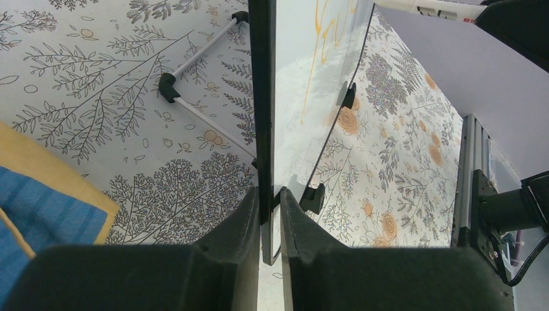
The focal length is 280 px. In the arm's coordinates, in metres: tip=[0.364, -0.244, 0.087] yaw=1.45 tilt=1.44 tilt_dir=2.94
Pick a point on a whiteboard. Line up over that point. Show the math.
Whiteboard: at (321, 25)
Spot straight below the gripper: (271, 193)
Offset right in the image ~ -0.018 m, after correcting for the viewing angle (in raw pixels, the point is right of the landing spot)
Offset up in the image ~ 0.048 m
Image right, in the arm's axes = (cos(yaw), sin(yaw)) = (cos(1.45), sin(1.45)) = (0.121, 0.993)
Image up, in the arm's axes = (-sin(yaw), cos(yaw)) = (-0.993, 0.121)
Move = offset right * image right + offset up * image up = -0.018 * (0.121, 0.993) + 0.048 * (-0.993, 0.121) = (-0.050, -0.012) m
New position = tip + move = (0.364, -0.244) + (-0.050, -0.012) = (0.314, -0.256) m
Length of the move = sqrt((-0.050)**2 + (-0.012)**2) = 0.051 m
Already lined up (within 0.02 m)? 0.051 >= 0.02, so no
